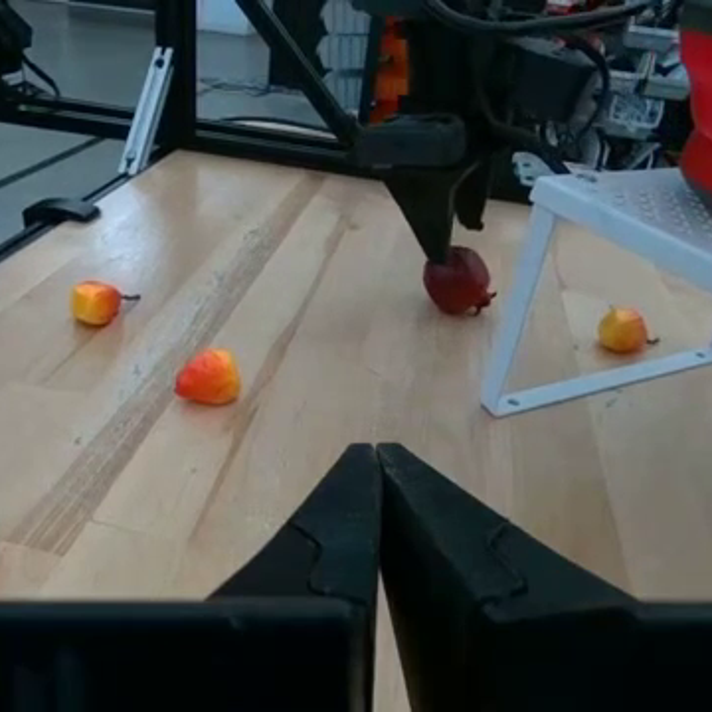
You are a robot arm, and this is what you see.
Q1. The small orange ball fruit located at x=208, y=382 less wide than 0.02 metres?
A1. no

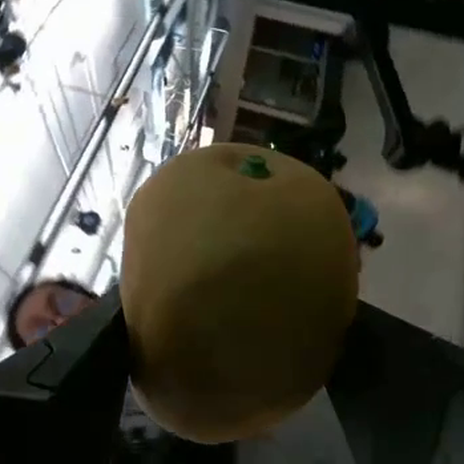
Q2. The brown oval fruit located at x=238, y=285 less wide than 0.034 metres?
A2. no

